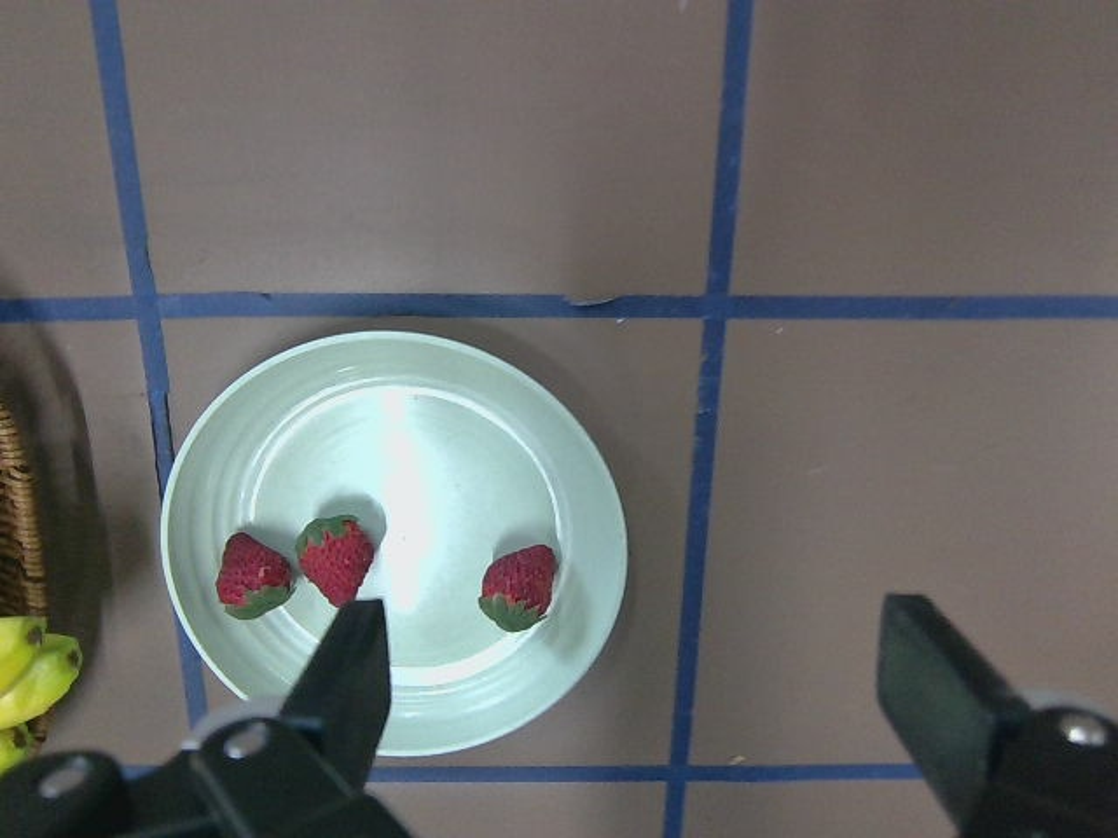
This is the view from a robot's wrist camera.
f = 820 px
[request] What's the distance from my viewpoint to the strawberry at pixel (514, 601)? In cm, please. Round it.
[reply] 34 cm
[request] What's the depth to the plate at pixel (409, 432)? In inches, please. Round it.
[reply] 14 in
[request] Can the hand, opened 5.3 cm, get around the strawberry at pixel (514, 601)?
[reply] yes
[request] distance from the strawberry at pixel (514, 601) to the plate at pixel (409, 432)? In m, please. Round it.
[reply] 0.08 m
